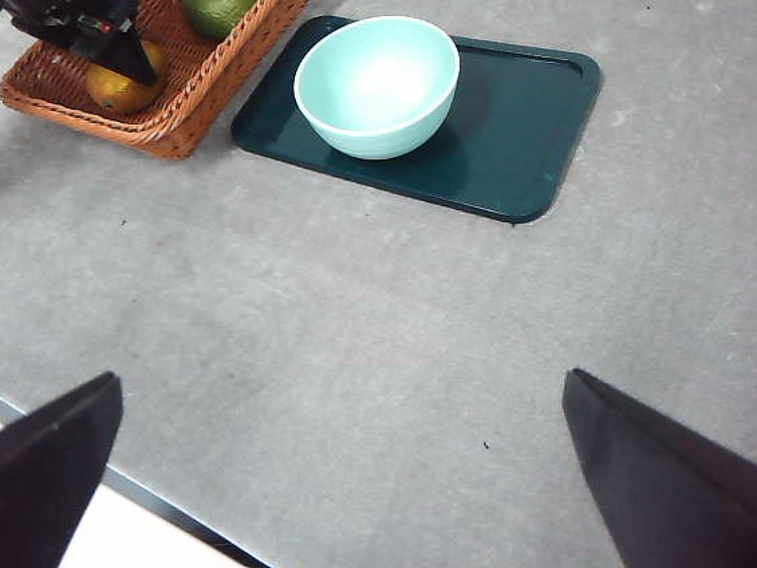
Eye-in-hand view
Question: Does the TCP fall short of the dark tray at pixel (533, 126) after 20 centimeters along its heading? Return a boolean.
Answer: True

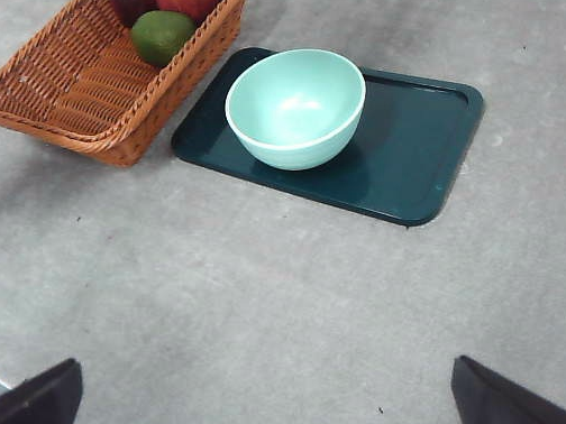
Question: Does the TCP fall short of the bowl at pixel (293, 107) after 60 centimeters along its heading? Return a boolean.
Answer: False

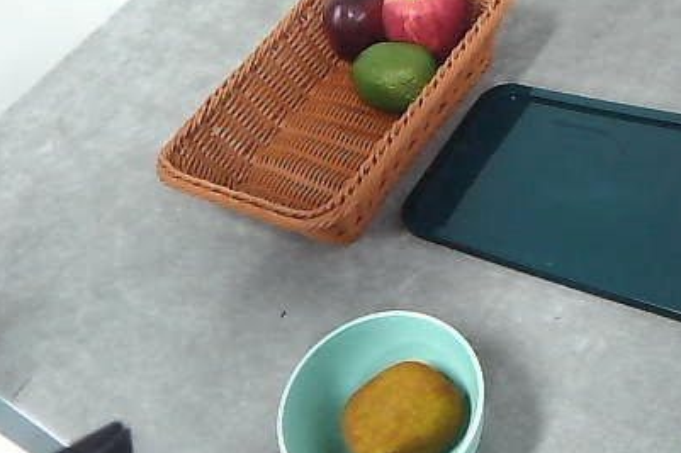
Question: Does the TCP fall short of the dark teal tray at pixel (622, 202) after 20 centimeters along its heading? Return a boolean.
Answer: True

